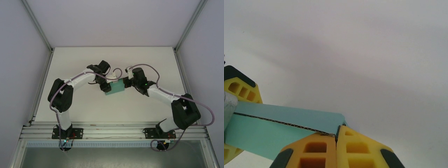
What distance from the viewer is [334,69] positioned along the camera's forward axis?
25.6 centimetres

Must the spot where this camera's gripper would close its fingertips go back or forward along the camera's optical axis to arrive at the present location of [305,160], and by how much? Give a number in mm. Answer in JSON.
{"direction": "back", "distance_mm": 34}

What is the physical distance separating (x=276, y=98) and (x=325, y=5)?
251 millimetres

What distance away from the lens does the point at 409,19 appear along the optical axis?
0.862ft

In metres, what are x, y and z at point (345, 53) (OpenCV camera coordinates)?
(0.017, -0.060, 0.266)

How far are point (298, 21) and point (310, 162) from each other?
1.149ft

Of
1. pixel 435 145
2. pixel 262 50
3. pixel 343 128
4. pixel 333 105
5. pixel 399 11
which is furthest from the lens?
pixel 262 50

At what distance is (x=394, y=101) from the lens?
20.8cm

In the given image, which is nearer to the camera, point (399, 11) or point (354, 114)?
point (354, 114)

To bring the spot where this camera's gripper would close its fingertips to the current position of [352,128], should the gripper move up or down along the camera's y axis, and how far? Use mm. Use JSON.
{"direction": "down", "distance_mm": 32}

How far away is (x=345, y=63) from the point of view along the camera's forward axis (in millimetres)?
256

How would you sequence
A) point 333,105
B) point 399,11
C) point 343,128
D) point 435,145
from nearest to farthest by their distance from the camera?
point 343,128 < point 435,145 < point 333,105 < point 399,11

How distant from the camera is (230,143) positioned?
0.12 metres

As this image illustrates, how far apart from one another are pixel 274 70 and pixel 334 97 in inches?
5.88

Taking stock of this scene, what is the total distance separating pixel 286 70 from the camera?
0.28m

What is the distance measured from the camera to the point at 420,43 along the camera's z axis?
0.775ft

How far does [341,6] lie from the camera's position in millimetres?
324

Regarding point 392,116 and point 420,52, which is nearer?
point 392,116

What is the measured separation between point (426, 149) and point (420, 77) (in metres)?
0.10

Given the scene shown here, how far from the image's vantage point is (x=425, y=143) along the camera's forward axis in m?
0.18

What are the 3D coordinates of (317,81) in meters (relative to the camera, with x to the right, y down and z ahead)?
(-0.037, -0.005, 0.255)

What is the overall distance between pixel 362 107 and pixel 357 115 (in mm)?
15

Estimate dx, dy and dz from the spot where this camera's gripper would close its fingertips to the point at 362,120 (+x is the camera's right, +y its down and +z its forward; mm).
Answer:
(37, 21, 114)

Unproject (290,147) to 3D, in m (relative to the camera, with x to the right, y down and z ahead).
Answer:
(-0.023, 0.031, 0.066)

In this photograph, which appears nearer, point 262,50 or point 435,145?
point 435,145

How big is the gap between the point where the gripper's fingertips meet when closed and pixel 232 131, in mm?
99

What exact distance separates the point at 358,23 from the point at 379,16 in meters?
0.04
